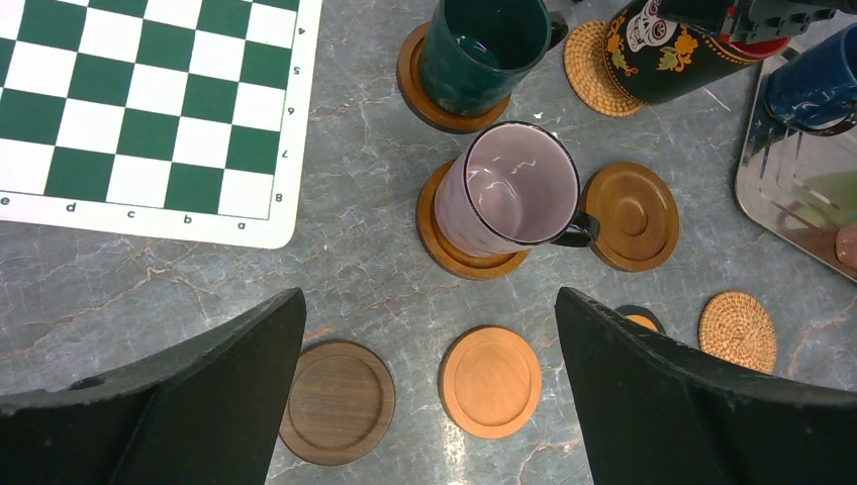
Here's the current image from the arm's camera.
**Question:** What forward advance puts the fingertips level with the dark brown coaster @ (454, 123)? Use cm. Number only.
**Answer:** 24.8

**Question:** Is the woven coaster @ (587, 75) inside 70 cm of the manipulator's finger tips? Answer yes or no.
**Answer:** Yes.

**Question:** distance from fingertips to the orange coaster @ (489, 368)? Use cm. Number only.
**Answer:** 23.6

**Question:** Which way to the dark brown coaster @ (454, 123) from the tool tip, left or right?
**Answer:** right

